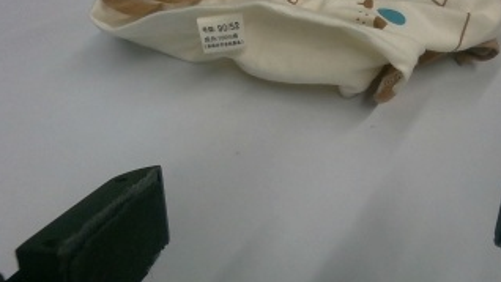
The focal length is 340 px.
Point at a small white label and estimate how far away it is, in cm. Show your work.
Location: (221, 33)
Edge pixels: (200, 35), (242, 31)
Size in pixels = √((242 - 200)² + (35 - 31)²) = 42 px
True size ≈ 2.0 cm
Depth = focal length · true size / size in pixels = 340 · 2.0 / 42 = 16.2 cm
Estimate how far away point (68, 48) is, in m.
0.178
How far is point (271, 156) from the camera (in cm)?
16.3
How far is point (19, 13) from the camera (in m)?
0.186
